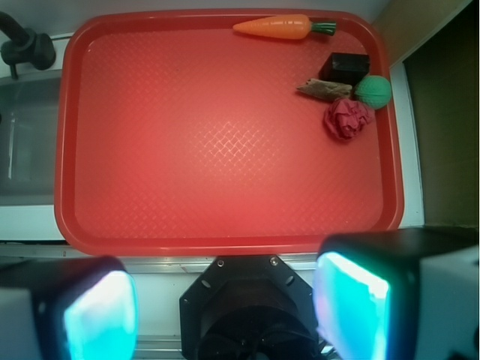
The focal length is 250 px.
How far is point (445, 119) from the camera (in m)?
0.270
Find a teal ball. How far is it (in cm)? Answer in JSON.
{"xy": [373, 91], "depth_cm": 27.6}
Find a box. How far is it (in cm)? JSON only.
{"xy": [344, 67], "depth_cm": 27.3}
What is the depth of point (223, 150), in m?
0.305
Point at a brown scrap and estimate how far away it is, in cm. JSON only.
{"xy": [324, 89], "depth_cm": 29.5}
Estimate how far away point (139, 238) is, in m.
0.293
